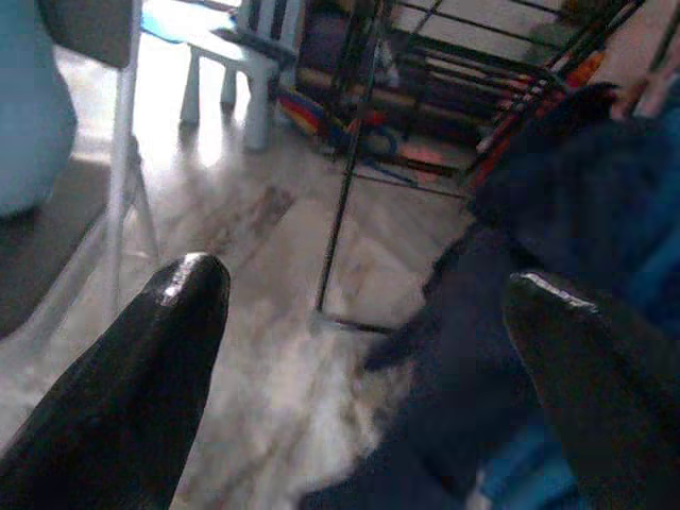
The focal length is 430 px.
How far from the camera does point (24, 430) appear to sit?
57 millimetres

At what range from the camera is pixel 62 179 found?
580 millimetres

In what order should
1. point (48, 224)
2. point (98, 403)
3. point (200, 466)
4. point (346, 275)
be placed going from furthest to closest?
point (346, 275)
point (200, 466)
point (48, 224)
point (98, 403)

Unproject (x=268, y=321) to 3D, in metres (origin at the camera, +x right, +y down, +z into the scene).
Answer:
(-0.166, 0.146, 0.967)

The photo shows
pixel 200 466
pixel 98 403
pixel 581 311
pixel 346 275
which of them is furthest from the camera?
pixel 346 275

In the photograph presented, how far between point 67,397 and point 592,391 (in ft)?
0.263

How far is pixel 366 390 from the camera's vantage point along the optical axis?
90.9 centimetres

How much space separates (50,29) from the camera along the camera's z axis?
473 mm

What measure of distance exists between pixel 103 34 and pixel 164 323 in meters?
0.540

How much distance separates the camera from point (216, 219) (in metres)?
1.151

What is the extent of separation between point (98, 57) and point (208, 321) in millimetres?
529

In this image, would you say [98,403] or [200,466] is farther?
[200,466]

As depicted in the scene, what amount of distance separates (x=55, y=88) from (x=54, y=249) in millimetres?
178

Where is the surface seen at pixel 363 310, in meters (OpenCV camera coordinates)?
(0.052, 0.133, 1.057)

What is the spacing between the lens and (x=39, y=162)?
0.474 m

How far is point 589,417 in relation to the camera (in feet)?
0.240

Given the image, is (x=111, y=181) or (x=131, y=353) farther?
(x=111, y=181)

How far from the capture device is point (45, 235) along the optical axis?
508mm

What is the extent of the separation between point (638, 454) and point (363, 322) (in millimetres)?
979

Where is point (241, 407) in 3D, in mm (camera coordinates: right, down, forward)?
(-192, 287, 819)

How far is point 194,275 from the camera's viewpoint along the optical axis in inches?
3.33

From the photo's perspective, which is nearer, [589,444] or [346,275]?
[589,444]

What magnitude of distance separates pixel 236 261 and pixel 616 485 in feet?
3.415
